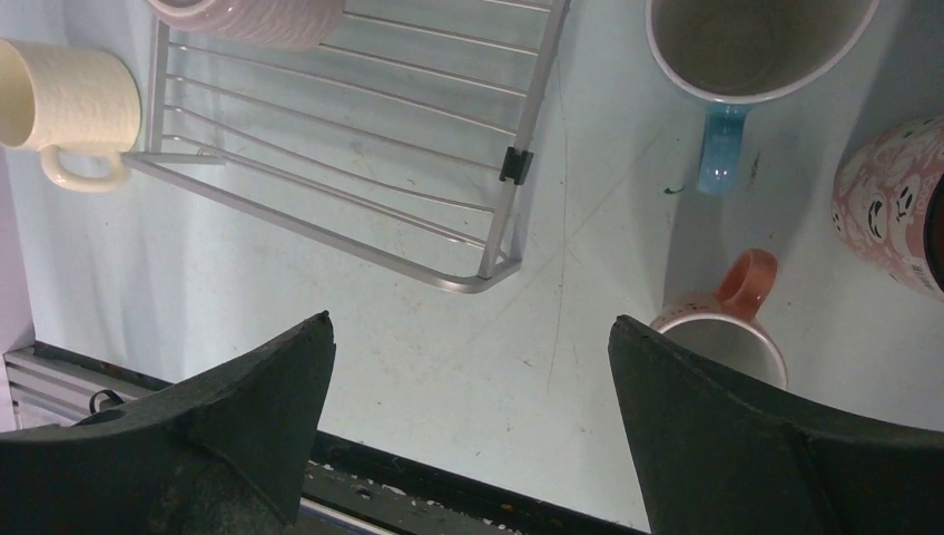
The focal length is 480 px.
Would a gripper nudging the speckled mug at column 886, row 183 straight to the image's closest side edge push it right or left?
right
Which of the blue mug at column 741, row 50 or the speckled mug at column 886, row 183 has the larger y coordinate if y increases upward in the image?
the blue mug
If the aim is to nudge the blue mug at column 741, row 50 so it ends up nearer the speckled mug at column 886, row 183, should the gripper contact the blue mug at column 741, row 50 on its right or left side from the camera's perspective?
left
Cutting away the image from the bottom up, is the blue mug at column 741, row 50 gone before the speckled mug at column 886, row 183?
no
